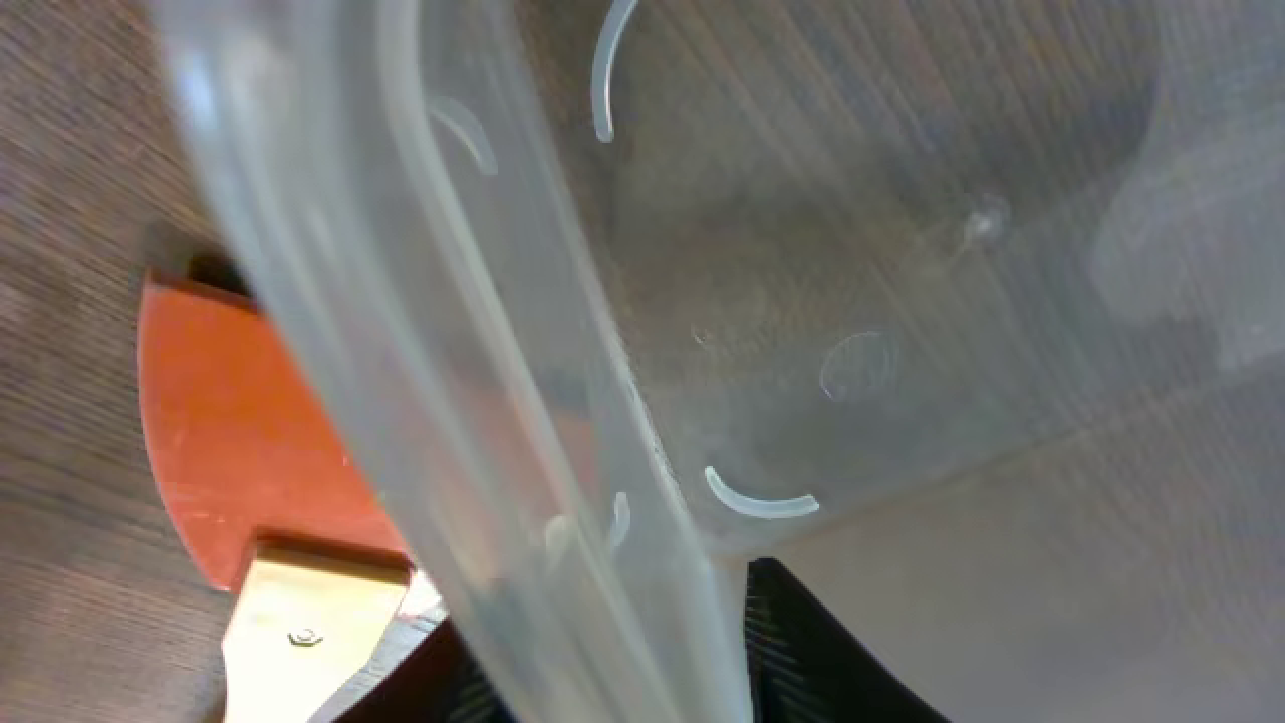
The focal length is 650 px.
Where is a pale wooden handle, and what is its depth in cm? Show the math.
Location: (314, 611)
Edges: (227, 631), (370, 653)
Size in the image = √((370 - 227)² + (653 - 631)²) = 145 px
Real size ≈ 3.2 cm
Distance from the camera = focal length · real size / size in the image = 650 · 3.2 / 145 = 14.3 cm
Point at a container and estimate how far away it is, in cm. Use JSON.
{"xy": [788, 280], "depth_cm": 14.9}
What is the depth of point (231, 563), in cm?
14.2
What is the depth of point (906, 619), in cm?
23.6
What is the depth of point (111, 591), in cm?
15.6
